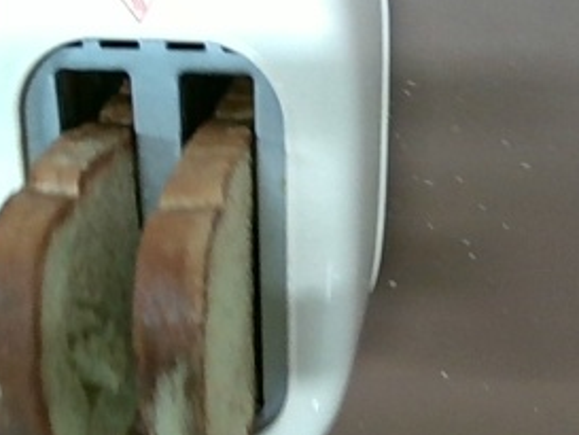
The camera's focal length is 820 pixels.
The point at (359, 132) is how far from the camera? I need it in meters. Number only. 0.292
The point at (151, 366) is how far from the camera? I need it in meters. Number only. 0.228
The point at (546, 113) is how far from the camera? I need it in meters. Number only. 0.415
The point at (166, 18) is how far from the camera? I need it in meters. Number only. 0.269
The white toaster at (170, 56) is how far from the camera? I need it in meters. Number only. 0.277
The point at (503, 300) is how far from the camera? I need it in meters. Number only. 0.454
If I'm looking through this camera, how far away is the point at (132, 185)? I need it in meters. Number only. 0.293
